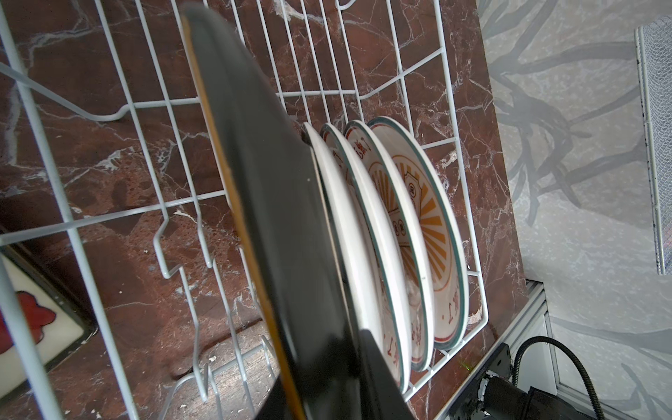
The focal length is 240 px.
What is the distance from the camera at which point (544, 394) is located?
38.1 cm

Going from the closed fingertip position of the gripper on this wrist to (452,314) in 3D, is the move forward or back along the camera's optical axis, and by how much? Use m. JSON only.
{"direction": "forward", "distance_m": 0.058}

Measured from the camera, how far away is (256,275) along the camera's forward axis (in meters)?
0.052

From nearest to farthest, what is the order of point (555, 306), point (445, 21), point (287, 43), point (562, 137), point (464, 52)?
point (287, 43)
point (445, 21)
point (464, 52)
point (562, 137)
point (555, 306)

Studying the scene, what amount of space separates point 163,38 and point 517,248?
71.0 cm

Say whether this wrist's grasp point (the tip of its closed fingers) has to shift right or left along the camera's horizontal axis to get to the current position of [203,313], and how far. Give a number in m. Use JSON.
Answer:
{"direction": "left", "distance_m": 0.128}

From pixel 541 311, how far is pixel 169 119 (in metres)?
0.844

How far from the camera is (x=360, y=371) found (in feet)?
0.266

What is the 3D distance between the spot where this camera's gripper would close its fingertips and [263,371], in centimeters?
21.5

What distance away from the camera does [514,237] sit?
542mm

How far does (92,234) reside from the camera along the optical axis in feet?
0.631

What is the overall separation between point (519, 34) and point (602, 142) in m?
0.261

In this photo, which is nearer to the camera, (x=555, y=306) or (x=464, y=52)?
(x=464, y=52)

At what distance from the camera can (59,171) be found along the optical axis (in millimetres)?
183

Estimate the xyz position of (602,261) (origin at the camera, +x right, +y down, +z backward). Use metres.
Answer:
(0.569, 0.105, -0.501)

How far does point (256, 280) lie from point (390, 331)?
86 millimetres

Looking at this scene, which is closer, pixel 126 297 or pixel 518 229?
pixel 126 297

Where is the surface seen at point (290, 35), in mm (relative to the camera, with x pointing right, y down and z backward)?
(-52, -190, -275)

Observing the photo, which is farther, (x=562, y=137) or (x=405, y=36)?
(x=562, y=137)

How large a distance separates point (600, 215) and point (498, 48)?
0.396m

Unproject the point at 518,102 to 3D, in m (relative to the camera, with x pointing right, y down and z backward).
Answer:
(0.416, -0.226, -0.533)

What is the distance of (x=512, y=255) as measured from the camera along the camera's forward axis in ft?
1.756

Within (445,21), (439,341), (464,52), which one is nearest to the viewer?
(439,341)

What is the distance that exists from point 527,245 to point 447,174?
0.378m

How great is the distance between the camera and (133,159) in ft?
0.674

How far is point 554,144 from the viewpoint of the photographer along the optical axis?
1.657 feet

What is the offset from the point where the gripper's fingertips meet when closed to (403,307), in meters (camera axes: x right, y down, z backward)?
(0.034, -0.007, -0.020)
